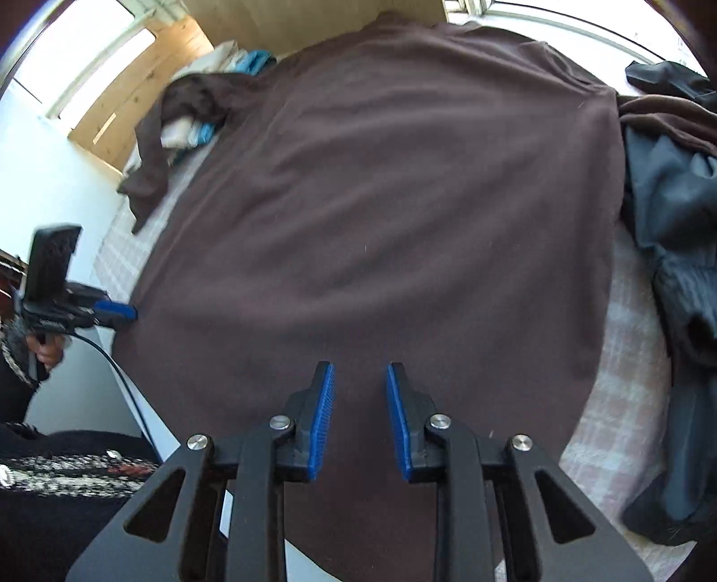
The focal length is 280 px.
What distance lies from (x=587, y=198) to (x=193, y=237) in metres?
0.342

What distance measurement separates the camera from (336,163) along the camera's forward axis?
204 mm

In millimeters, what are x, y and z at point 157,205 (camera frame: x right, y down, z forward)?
(-321, -147, 333)

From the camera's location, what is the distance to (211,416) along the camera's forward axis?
0.178 m

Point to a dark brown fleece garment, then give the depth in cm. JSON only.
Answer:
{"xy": [381, 215], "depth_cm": 17.6}

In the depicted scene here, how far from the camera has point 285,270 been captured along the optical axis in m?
0.191

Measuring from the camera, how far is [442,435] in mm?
71

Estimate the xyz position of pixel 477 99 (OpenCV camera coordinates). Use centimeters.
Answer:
(10.4, -17.7, 18.1)

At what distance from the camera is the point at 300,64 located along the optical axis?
309 mm

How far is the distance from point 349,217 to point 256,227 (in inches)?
3.30

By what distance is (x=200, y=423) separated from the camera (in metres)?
0.180

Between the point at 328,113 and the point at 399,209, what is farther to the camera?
the point at 328,113

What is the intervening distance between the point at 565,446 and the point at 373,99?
310mm

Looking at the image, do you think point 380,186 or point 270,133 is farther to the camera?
point 270,133

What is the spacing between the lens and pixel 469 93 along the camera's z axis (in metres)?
0.185

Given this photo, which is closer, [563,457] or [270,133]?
[563,457]

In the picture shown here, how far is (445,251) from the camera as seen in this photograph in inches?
6.11

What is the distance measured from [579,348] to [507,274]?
0.063 m
